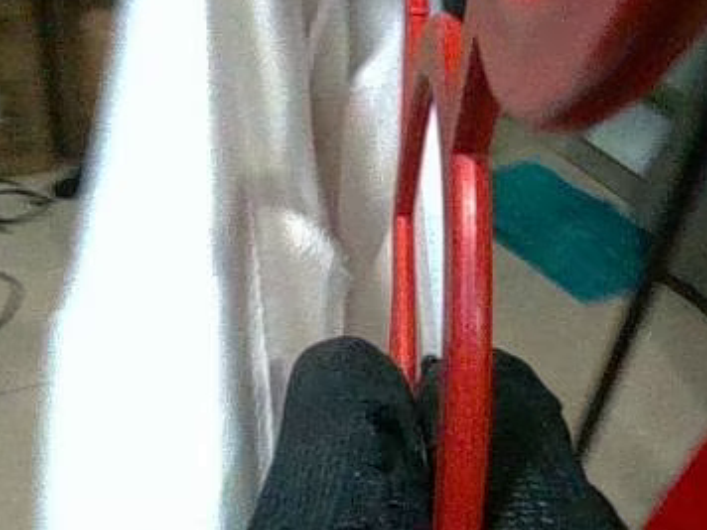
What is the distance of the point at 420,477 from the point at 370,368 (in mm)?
15

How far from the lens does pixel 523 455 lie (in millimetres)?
69

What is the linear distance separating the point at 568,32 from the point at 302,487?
0.04 meters

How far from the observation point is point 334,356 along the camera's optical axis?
0.275 ft

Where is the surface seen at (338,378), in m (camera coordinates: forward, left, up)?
(0.078, 0.002, -0.011)

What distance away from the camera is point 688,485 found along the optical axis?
2.642 ft

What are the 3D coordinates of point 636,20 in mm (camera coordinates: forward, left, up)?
(47, -16, 14)

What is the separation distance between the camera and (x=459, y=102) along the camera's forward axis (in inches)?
2.76

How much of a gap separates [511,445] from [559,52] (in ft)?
0.11

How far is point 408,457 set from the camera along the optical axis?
67 mm

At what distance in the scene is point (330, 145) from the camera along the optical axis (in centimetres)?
19.8

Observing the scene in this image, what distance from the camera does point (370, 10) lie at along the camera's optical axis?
0.680 feet

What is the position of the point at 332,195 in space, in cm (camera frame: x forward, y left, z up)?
(19.4, 0.5, 1.7)

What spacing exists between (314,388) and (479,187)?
1.00 inches

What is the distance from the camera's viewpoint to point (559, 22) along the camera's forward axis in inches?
2.07

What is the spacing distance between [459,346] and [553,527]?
1.6 cm

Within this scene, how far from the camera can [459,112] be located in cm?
7.0

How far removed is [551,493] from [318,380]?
2.5 cm
